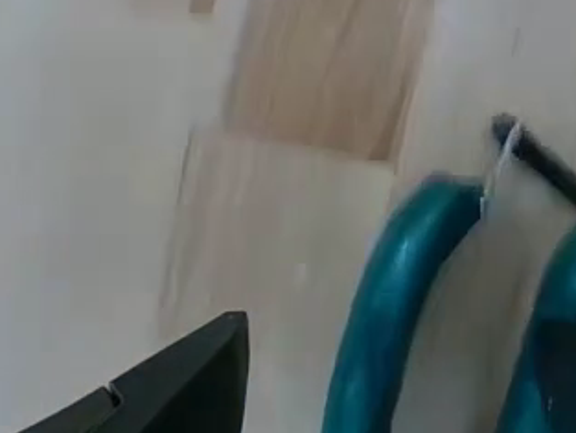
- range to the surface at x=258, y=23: 5 inches
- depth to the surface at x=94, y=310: 5 inches
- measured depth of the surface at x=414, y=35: 5 inches
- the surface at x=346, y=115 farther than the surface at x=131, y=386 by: 2 inches
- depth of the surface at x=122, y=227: 5 inches
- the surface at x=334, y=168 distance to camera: 5 inches
